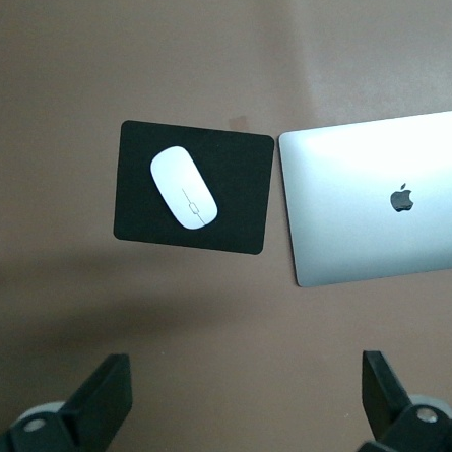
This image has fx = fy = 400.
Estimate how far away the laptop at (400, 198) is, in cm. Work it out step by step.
True size ~ 20.8 cm
Edges: (391, 119), (410, 272)
Size in the image = sqrt((410 - 391)**2 + (272 - 119)**2) = 154 px
Distance = focal length * true size / size in the image = 400 * 20.8 / 154 = 54.0 cm
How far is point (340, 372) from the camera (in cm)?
55.6
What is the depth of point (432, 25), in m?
0.509
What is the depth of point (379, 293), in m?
0.544
